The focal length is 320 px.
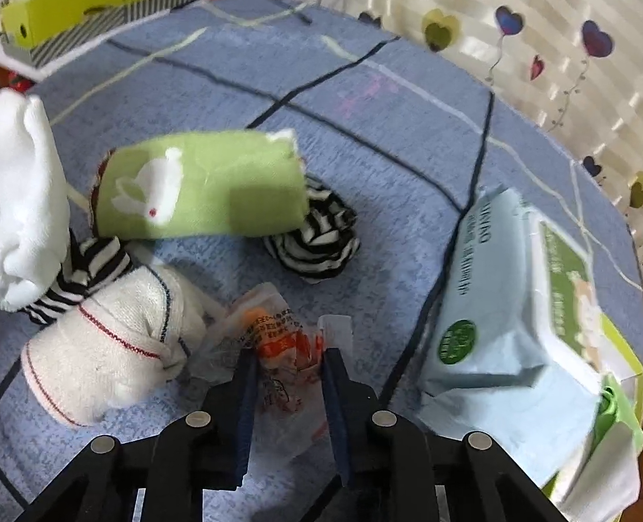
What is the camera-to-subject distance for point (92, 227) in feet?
0.430

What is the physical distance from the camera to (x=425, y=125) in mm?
268

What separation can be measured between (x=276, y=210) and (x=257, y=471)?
0.119 meters

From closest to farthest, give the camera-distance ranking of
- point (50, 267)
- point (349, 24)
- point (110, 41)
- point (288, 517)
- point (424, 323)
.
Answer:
point (50, 267) < point (288, 517) < point (424, 323) < point (110, 41) < point (349, 24)

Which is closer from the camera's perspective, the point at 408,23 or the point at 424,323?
the point at 424,323

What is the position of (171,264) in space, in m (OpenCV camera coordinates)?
(-0.077, 0.001, 0.151)

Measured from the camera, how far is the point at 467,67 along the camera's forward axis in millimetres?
384

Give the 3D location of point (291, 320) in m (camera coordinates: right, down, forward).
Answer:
(-0.011, 0.023, 0.121)

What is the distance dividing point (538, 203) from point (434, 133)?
0.132 m

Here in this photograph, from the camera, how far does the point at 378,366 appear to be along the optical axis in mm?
152

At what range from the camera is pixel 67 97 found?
0.641 ft

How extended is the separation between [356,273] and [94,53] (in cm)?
37.3

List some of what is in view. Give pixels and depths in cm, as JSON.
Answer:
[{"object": "green cloth", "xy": [211, 189], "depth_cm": 14.0}, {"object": "crinkled plastic packet", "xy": [283, 365], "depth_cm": 11.5}, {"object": "blue bedsheet", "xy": [391, 122], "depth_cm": 25.3}, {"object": "black-and-white striped sock", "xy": [319, 241], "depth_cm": 14.9}, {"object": "rolled white towel", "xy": [108, 349], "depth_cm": 8.8}]

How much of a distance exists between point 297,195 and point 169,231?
64mm

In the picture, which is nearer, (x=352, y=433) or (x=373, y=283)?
(x=352, y=433)

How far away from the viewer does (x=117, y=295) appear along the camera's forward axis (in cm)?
9.8

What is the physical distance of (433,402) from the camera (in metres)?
0.117

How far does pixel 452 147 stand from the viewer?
0.262 metres
